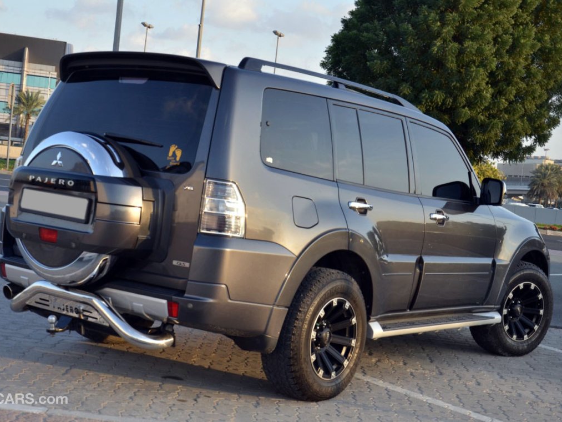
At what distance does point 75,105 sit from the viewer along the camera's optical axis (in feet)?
15.6

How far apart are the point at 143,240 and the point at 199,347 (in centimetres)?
193

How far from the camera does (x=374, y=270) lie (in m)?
4.89

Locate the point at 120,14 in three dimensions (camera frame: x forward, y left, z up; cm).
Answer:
(1761, 380, 465)

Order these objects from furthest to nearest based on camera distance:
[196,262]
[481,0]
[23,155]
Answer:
[481,0], [23,155], [196,262]

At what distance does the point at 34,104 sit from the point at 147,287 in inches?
2807

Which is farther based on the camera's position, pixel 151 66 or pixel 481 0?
pixel 481 0

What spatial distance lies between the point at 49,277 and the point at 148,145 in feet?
3.12

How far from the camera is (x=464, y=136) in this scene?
79.8 ft

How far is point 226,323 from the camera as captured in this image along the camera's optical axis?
407 centimetres

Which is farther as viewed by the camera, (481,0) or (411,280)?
(481,0)

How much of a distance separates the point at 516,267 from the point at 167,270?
3571mm

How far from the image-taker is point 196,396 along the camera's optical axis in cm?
448

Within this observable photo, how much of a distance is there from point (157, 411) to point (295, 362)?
83cm

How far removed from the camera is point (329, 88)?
4.86 metres

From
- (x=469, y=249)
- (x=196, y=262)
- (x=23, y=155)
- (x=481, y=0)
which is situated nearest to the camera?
(x=196, y=262)

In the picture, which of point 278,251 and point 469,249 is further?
point 469,249

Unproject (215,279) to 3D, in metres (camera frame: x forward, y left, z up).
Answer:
(4.00, 0.35, -0.37)

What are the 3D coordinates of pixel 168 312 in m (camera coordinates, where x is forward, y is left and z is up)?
(4.04, 0.61, -0.55)

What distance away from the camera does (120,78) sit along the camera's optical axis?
4.60 m

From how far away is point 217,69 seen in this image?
13.9ft

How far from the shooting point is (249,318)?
4.13 meters

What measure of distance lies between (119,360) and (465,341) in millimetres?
3519
